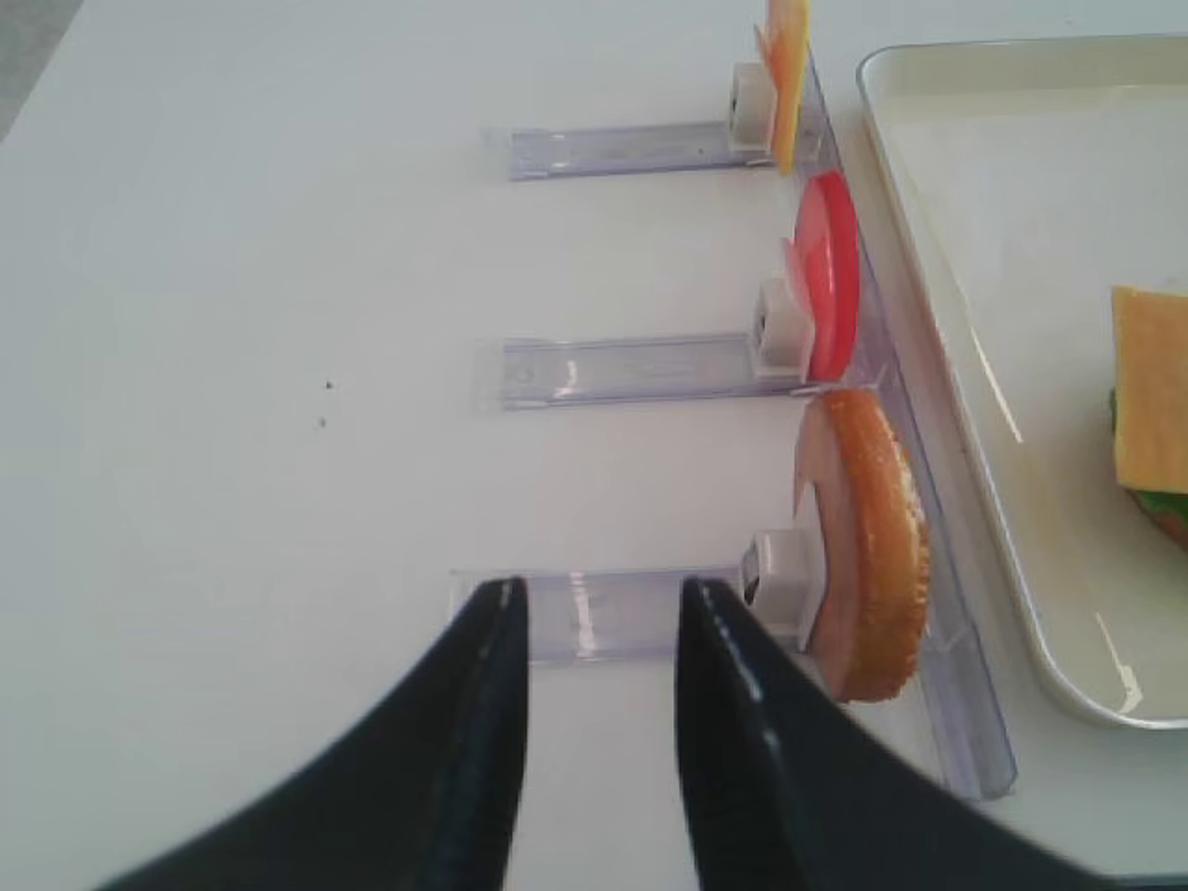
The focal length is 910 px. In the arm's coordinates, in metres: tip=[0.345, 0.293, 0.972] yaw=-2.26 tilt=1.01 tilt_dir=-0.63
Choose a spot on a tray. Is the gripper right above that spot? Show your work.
Tray: pixel (968, 372)
Going straight down, the gripper lands at: (650, 882)
Gap right in the image: about 0.144 m
Gap up in the image: about 0.194 m
Image right, in the arm's axes = (cos(yaw), sin(yaw)) = (cos(-2.26), sin(-2.26)) = (-0.636, -0.772)
Image up, in the arm's axes = (-sin(yaw), cos(yaw)) = (0.772, -0.636)
Move = gap right * image right + gap up * image up = 0.144 * (-0.636, -0.772) + 0.194 * (0.772, -0.636) = (0.058, -0.235) m
Target = tip + move = (0.345, 0.293) + (0.058, -0.235) = (0.403, 0.058) m
Distance to move = sqrt(0.058^2 + (-0.235)^2) = 0.242 m
Lined up (within 0.02 m)? 0.242 >= 0.02, so no
